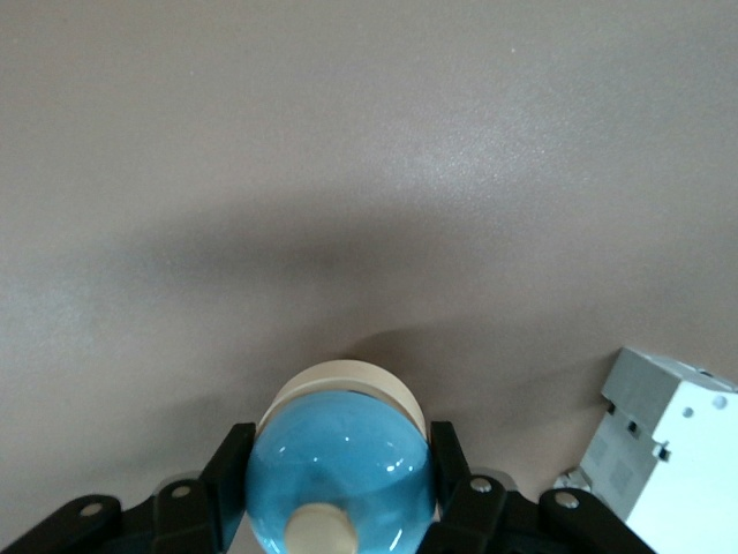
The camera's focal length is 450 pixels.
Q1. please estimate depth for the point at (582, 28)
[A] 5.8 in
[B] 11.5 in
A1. [A]

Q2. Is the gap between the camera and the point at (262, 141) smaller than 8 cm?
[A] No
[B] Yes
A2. [A]

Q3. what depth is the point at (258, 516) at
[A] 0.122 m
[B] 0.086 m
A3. [A]

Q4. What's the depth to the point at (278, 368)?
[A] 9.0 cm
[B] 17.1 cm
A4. [B]

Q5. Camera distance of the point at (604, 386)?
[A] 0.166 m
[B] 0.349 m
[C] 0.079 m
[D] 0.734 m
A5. [A]

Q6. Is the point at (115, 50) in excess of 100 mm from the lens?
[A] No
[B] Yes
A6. [B]

